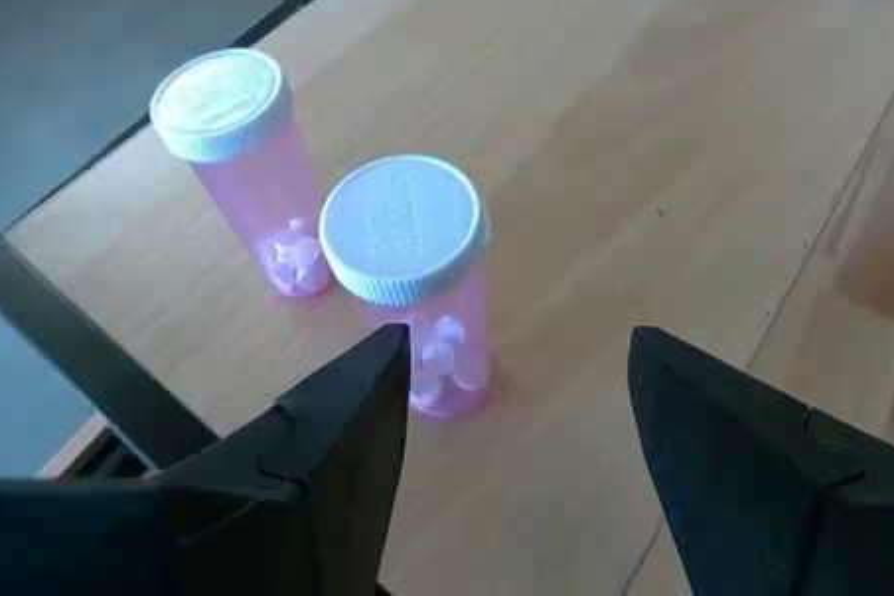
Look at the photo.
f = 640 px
Can you tell whether the white cap @ (x=405, y=227) is broader than 5.5 cm?
1. No 2. Yes
1
Distance of the pink bottle @ (x=222, y=105) from the lens?
1. 2.7 cm 2. 12.2 cm 3. 5.7 cm
2
Tell me how far into the scene the white cap @ (x=405, y=227) sits, measured from the camera.
1. 10.1 cm 2. 16.7 cm
1
